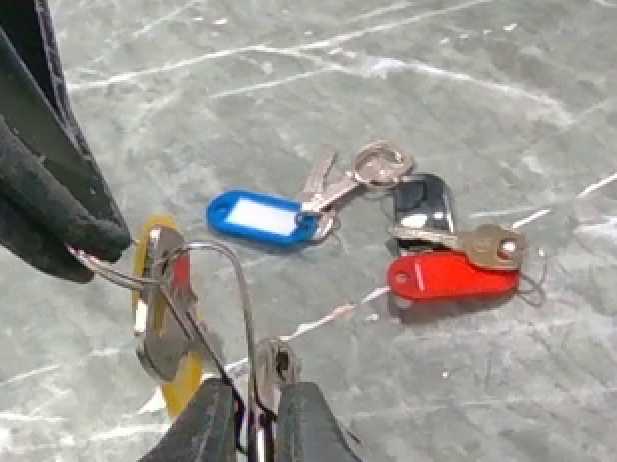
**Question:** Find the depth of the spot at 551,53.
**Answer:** ~394 mm

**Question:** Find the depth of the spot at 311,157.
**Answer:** ~381 mm

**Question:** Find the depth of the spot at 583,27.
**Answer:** ~402 mm

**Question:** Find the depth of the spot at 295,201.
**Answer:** ~366 mm

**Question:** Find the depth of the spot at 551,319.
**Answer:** ~310 mm

